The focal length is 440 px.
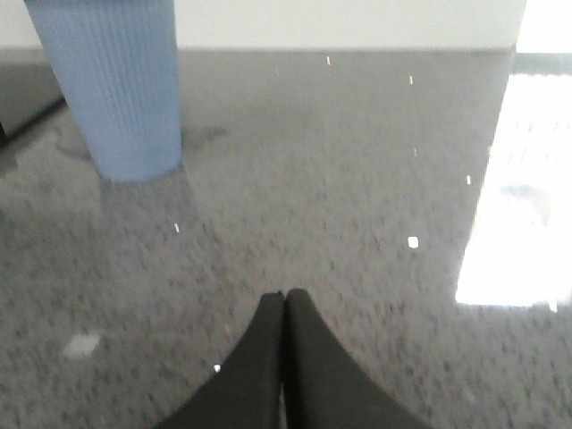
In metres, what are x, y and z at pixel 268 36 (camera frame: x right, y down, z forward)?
(-0.026, -0.212, 0.551)

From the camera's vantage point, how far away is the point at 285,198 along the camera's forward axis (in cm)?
27.0

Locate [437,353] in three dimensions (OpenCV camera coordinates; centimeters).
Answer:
(5.8, 5.8, 17.3)

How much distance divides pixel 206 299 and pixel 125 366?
0.043 m

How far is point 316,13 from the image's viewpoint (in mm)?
533

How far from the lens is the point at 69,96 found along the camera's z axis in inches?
10.09

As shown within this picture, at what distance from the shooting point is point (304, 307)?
0.097 meters

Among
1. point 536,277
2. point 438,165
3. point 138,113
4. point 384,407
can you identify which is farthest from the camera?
point 438,165

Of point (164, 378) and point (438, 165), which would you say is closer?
point (164, 378)

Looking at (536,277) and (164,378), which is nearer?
(164,378)

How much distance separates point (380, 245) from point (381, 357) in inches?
2.81

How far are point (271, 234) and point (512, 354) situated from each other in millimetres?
125

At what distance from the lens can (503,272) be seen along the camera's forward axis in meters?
0.213

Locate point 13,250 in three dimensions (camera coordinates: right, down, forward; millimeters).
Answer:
(-143, 24, 228)

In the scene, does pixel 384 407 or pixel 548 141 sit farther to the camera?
pixel 548 141

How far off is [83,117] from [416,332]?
21.9cm

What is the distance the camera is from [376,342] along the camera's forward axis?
17.8cm

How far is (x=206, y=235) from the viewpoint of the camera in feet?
0.782

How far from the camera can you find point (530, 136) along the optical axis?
344 millimetres

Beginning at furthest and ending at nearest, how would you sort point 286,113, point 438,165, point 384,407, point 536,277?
point 286,113, point 438,165, point 536,277, point 384,407

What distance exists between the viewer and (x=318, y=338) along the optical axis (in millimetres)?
83

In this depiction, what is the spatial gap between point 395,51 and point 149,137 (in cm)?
38.0

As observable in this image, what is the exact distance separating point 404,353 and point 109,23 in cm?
21.0
